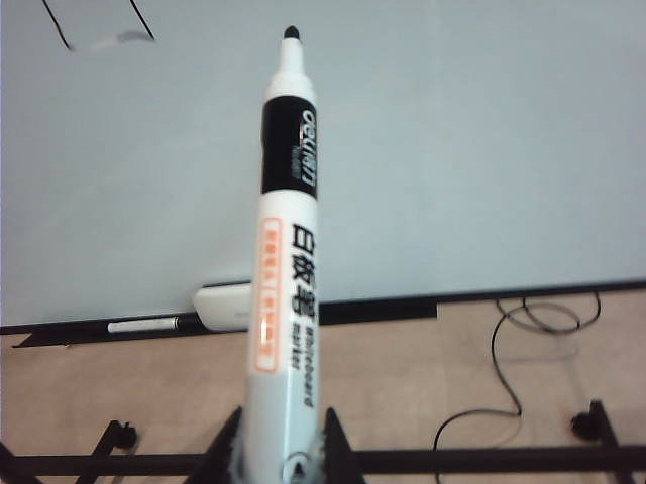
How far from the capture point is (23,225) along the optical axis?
580mm

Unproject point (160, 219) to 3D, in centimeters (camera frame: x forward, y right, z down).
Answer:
(54.3, -19.8, -2.5)

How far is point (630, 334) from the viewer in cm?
125.3

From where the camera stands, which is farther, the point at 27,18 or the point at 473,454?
the point at 473,454

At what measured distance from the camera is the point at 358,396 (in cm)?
128.9

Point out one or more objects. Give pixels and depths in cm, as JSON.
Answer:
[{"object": "marker pen", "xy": [288, 262], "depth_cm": 9.5}, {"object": "whiteboard", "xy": [454, 151], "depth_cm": 44.8}, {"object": "strokes", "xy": [135, 36], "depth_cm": 42.9}]

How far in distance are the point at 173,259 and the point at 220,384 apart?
3.231 ft

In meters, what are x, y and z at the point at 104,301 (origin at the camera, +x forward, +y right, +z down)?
(0.638, -0.310, 0.085)

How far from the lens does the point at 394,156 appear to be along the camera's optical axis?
1.507 ft

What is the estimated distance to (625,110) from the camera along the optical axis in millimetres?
406

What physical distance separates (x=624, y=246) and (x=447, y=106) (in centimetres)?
24.4

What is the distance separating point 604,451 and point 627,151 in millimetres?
506

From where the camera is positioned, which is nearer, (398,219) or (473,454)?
(398,219)

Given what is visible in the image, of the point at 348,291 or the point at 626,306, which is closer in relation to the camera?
the point at 348,291

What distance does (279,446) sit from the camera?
0.081 meters

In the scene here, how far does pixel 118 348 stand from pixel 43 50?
1501 millimetres

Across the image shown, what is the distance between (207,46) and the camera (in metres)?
0.424

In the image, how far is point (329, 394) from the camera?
1.320 m
